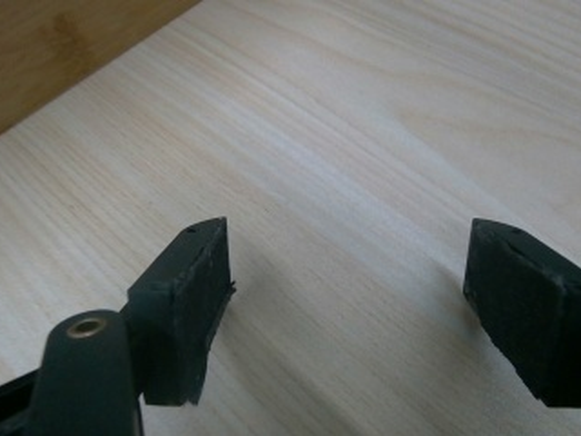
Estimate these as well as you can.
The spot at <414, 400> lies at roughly 0.095 metres from the camera.
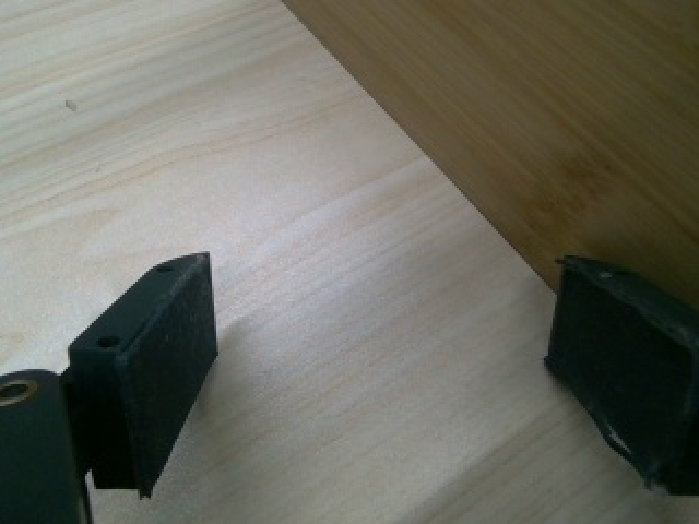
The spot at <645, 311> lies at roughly 0.072 metres from the camera.
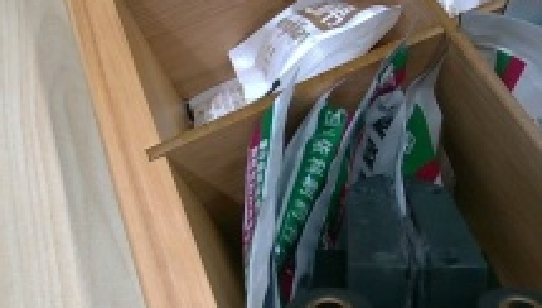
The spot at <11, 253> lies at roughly 0.204 metres from the camera.
